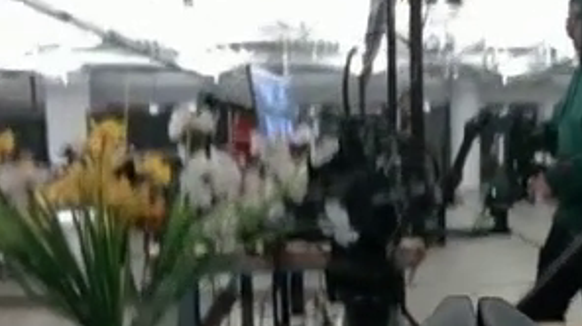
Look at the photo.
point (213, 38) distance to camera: 459 cm
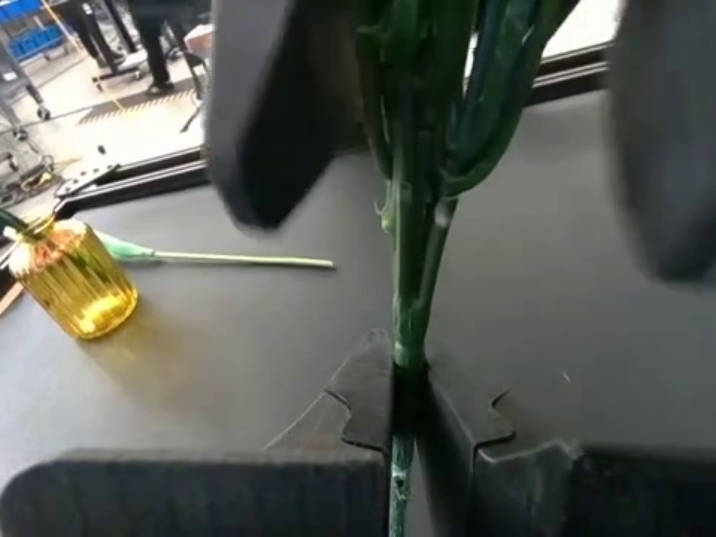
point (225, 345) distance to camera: 32 cm
